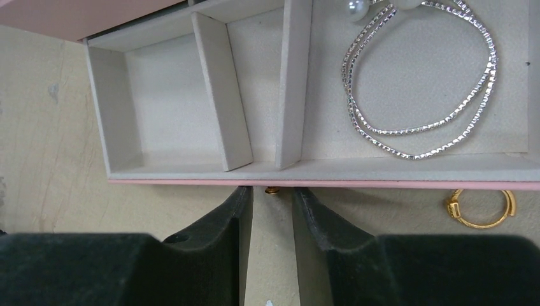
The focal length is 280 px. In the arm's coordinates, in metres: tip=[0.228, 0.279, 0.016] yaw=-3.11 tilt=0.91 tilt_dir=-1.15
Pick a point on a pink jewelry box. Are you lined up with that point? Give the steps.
Pink jewelry box: at (218, 92)
Spot straight below the gripper: (276, 184)
Offset right in the picture ≈ -0.020 m
Offset up in the picture ≈ 0.049 m
Picture right, in the arm's axes = (cos(yaw), sin(yaw)) = (cos(-3.11), sin(-3.11)) = (-1.000, -0.032)
Picture up, in the arm's axes = (-sin(yaw), cos(yaw)) = (0.032, -1.000)
Move = offset right * picture right + offset up * picture up = -0.020 * (-1.000, -0.032) + 0.049 * (0.032, -1.000) = (0.022, -0.048) m
Goal = tip + move = (0.228, 0.279) + (0.022, -0.048) = (0.250, 0.231) m
Length of the move = sqrt(0.022^2 + (-0.048)^2) = 0.053 m
Lined up (within 0.02 m)? 0.053 >= 0.02, so no
